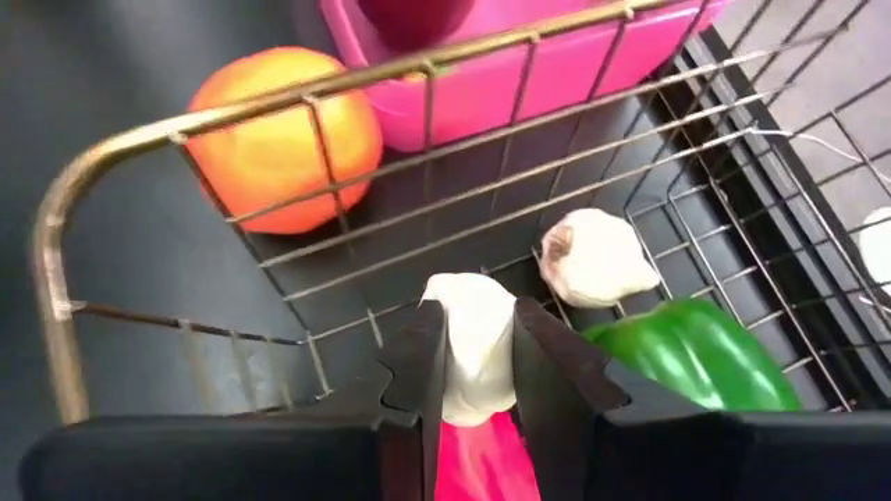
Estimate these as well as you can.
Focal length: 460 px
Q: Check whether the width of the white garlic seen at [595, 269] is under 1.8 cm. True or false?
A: False.
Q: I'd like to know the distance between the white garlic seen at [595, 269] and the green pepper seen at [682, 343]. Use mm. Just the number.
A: 48
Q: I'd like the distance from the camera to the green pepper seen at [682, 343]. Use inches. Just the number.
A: 6.0
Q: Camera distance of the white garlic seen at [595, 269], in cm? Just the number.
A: 19.0
